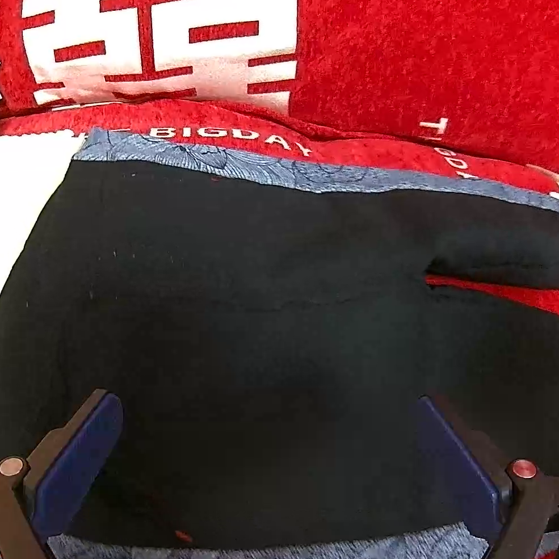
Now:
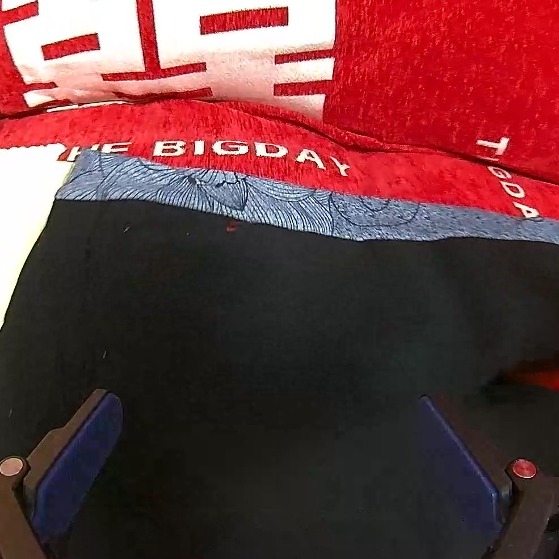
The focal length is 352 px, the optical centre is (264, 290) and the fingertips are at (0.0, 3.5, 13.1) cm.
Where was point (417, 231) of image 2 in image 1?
[366, 186]
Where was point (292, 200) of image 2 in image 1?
[262, 164]
